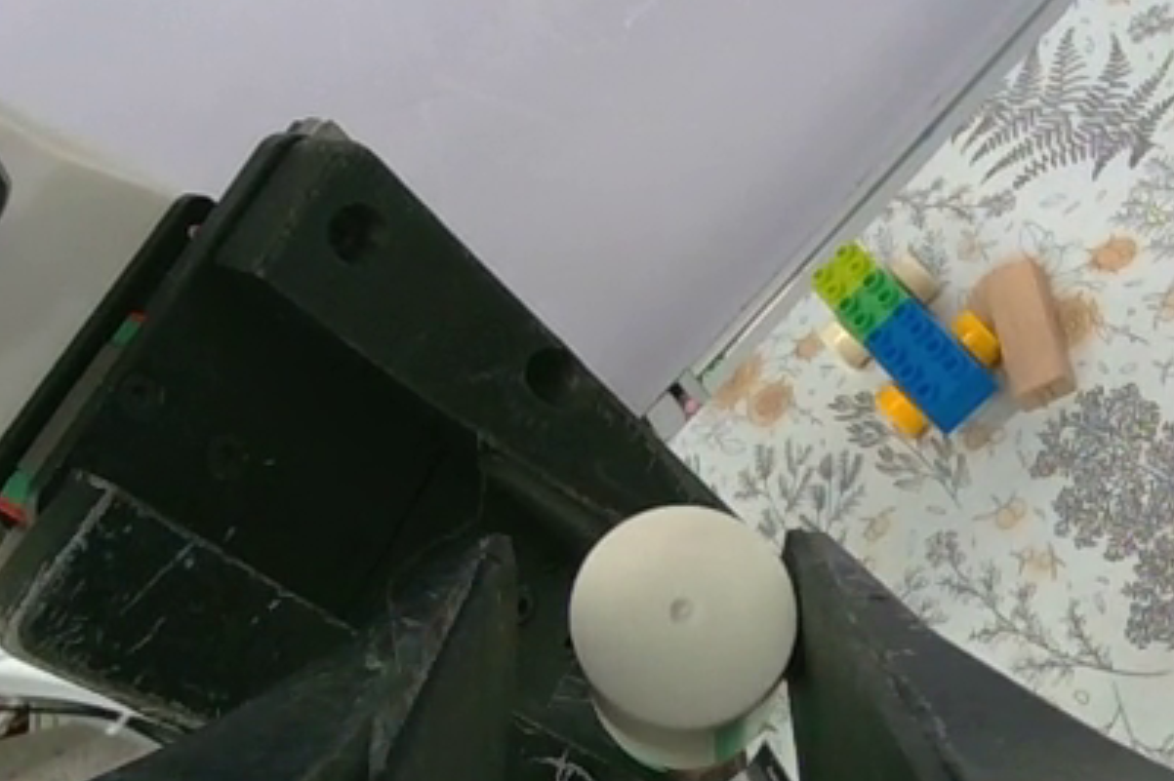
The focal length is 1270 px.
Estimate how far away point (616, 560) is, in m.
0.133
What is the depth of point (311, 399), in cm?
17.3
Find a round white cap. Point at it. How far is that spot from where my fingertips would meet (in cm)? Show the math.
Where the fingertips would meet: at (646, 562), depth: about 14.9 cm
Round white cap: at (680, 589), depth: about 13.1 cm
Ahead = object depth - fingertip depth = 13.1 - 14.9 = -1.8 cm
Right of the fingertips: about 0.4 cm
Down from the fingertips: about 0.1 cm
Distance = sqrt(ahead^2 + right^2 + down^2) = sqrt((-1.8)^2 + 0.4^2 + 0.1^2) = 1.8 cm
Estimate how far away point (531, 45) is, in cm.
69.3
